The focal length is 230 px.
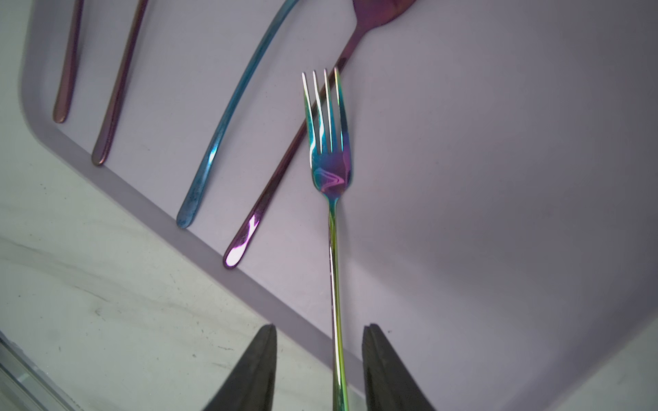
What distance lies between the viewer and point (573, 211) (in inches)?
4.37

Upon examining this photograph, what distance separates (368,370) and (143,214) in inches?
6.67

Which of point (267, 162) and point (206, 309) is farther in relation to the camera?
point (206, 309)

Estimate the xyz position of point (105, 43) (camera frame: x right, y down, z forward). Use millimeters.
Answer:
(-150, -105, 159)

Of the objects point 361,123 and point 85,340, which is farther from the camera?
point 85,340

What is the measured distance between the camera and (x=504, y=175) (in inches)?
4.54

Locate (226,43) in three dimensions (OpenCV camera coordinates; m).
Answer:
(-0.057, -0.091, 0.139)

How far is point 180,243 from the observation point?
6.16 inches

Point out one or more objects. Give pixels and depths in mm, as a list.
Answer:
- iridescent fork (334,249): 138 mm

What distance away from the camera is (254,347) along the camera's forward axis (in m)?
0.079

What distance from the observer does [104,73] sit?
0.533 feet

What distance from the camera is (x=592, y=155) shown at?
10.7 cm

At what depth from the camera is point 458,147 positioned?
0.118 meters

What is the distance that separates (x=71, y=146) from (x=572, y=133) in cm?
31.7

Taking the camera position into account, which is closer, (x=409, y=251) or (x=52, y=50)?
(x=409, y=251)

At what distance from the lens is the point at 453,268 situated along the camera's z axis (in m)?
0.127

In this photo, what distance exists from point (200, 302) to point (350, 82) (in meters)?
0.174

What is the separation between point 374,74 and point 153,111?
0.482 ft
